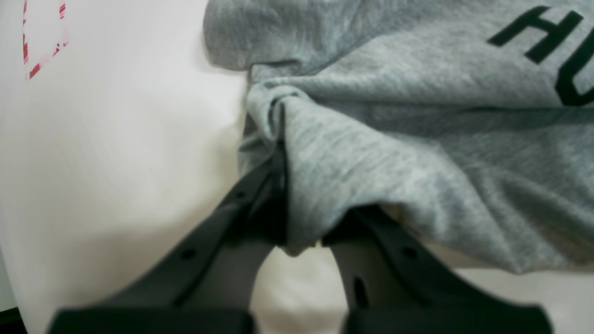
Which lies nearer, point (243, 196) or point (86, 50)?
point (243, 196)

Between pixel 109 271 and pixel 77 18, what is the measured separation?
9.53 inches

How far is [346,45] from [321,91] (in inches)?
1.22

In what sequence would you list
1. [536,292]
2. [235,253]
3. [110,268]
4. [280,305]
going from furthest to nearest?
[110,268] → [280,305] → [536,292] → [235,253]

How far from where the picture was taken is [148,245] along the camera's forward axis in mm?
210

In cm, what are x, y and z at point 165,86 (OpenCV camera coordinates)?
(-10.9, -6.7, 20.1)

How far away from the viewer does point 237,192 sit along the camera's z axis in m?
0.087

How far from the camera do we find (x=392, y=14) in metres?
0.123

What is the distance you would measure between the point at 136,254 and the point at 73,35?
219 millimetres

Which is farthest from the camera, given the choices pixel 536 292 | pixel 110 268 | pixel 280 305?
pixel 110 268

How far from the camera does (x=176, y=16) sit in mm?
197

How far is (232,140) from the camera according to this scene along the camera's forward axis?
17.6 centimetres

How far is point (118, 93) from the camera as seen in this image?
22.1 centimetres

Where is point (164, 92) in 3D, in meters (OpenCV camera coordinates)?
(-0.111, -0.062, 0.202)

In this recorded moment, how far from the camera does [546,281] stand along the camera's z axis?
10.8 centimetres

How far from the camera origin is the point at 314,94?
0.127m

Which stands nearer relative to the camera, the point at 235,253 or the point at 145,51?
the point at 235,253

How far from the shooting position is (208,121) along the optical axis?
18.5 cm

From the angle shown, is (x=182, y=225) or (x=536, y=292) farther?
(x=182, y=225)

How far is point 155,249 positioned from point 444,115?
0.226 meters

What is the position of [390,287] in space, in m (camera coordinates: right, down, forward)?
(0.021, 0.029, 0.061)

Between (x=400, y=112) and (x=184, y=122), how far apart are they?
15.6 cm
